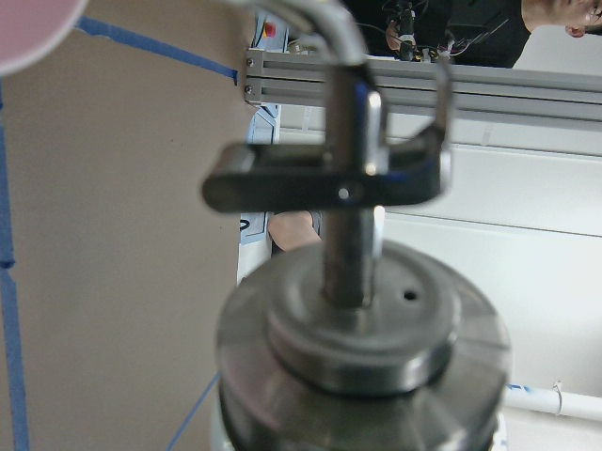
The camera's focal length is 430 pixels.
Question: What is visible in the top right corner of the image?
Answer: It is a person wearing a black shirt, only partly in view.

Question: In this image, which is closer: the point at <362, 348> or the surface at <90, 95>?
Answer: the point at <362, 348>

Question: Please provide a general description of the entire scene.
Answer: A shiny metal object with a round, stepped body and an upright rod dominates the foreground, slightly out of focus. Behind it is a brown surface marked with strips of blue tape, with part of a pink object at the upper left. A metal rail, pale background surfaces and a partly visible person appear on the right side.

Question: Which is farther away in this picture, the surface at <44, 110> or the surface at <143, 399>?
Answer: the surface at <143, 399>

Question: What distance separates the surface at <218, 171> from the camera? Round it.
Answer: 11 centimeters

